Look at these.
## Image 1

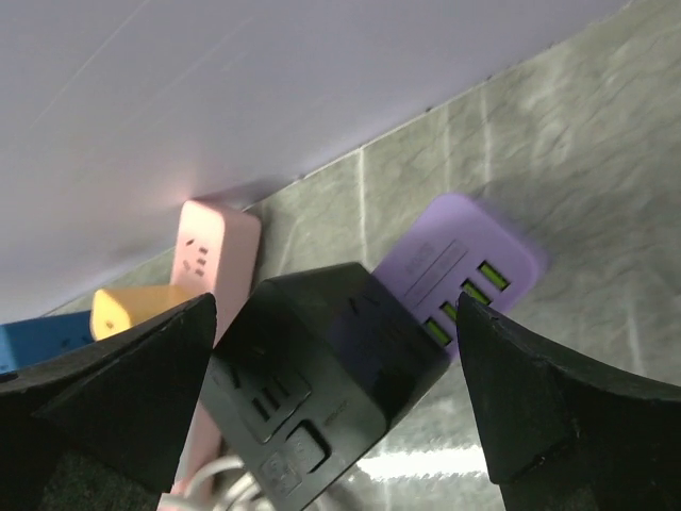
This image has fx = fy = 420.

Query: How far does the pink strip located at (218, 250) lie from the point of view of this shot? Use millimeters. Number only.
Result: 223
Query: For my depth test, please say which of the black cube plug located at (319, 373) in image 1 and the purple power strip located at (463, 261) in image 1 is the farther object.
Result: purple power strip
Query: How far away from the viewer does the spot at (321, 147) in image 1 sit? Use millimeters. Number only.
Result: 212
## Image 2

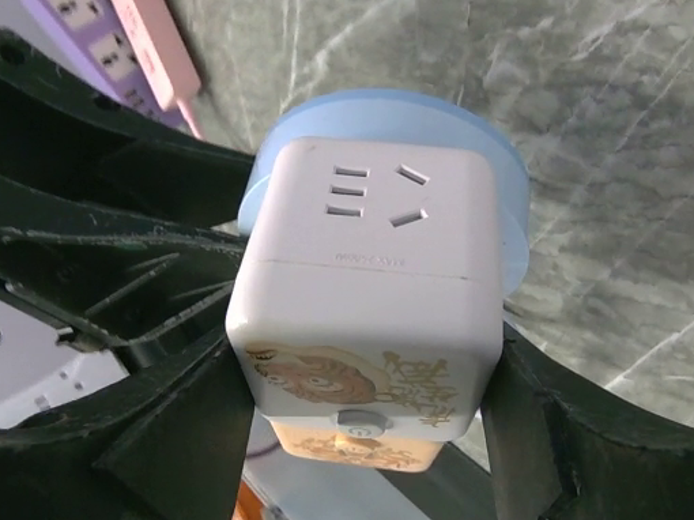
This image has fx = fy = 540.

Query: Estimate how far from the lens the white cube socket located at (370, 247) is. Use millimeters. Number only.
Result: 114
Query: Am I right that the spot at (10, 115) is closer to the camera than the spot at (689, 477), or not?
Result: no
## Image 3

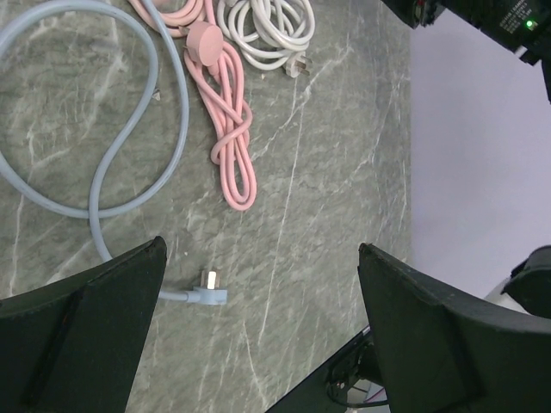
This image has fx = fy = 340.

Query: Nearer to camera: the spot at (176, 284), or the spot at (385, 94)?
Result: spot at (176, 284)
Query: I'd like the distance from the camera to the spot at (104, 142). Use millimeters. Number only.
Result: 287
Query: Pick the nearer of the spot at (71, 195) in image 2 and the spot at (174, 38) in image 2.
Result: spot at (71, 195) in image 2
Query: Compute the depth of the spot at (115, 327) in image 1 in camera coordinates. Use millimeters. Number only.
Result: 204
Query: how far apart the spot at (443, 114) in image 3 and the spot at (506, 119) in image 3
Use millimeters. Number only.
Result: 116
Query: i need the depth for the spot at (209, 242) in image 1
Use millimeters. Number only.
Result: 226
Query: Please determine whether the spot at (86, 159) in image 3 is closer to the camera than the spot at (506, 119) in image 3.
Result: yes
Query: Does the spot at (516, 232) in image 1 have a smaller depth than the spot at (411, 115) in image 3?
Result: yes
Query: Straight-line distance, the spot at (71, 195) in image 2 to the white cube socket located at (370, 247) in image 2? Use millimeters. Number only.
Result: 156
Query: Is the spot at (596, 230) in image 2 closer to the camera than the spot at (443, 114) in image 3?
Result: yes
